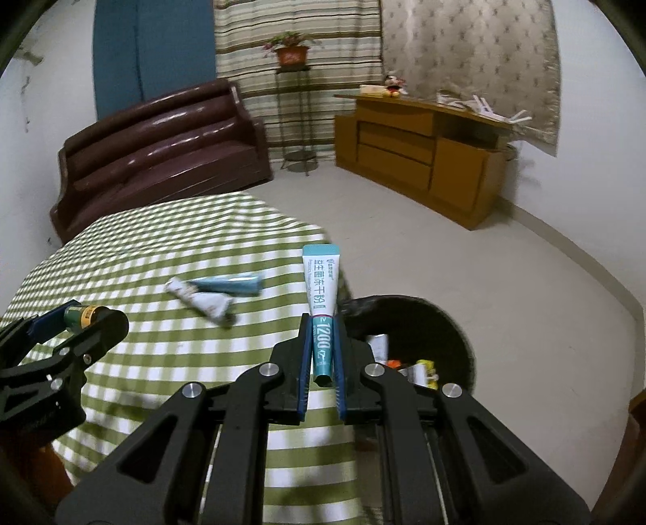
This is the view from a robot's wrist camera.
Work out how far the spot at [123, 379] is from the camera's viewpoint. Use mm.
160
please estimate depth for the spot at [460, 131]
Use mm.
1255
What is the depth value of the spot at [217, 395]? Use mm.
68
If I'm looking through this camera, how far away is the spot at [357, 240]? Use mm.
1274
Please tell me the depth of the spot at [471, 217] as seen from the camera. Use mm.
1246
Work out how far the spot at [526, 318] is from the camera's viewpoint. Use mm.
810
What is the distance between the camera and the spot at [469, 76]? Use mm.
1124
